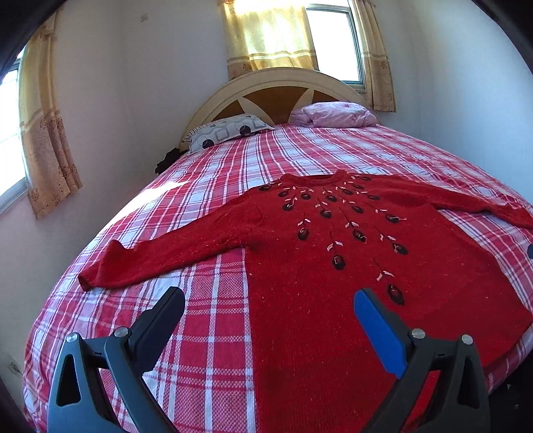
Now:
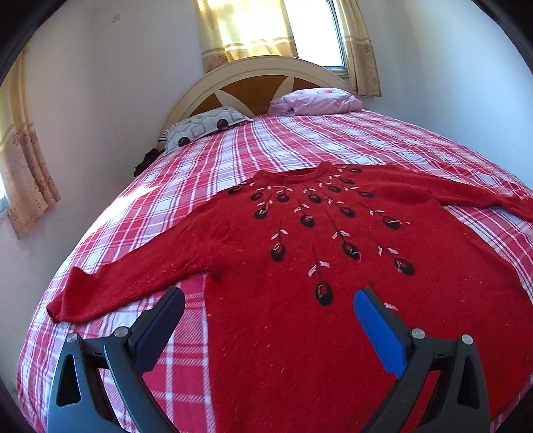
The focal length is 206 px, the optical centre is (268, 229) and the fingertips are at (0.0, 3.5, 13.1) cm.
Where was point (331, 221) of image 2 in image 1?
[344, 215]
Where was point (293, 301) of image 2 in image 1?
[316, 266]
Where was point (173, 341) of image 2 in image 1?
[216, 296]
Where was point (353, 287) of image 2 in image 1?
[361, 259]
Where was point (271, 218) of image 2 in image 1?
[297, 211]
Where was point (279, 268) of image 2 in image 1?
[304, 244]
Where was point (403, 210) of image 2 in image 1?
[403, 210]
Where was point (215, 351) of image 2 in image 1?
[255, 300]
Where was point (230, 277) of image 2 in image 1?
[266, 249]
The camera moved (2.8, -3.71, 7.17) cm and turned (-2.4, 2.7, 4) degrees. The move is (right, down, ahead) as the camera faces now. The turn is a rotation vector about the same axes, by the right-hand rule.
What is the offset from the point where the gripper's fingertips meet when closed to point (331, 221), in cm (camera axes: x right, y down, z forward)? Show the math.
In image 1: (344, 215)
Lens distortion: too large to triangulate
Depth ≈ 27.8 cm
Right of the camera ≈ 8.9 cm
Down from the camera ≈ -1.2 cm
Offset = (right, down, depth) - fingertips = (8.9, -1.2, 27.8) - (0.0, 3.5, 13.1) = (8.9, -4.7, 14.7) cm
Would the fingertips close on that exact spot? no
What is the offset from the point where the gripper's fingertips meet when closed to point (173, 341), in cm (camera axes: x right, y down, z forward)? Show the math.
In image 1: (216, 296)
Lens distortion: too large to triangulate
Depth ≈ 17.6 cm
Right of the camera ≈ -10.0 cm
Down from the camera ≈ 11.7 cm
Offset = (right, down, depth) - fingertips = (-10.0, 11.7, 17.6) - (0.0, 3.5, 13.1) = (-10.0, 8.2, 4.5) cm
Would the fingertips close on that exact spot? no
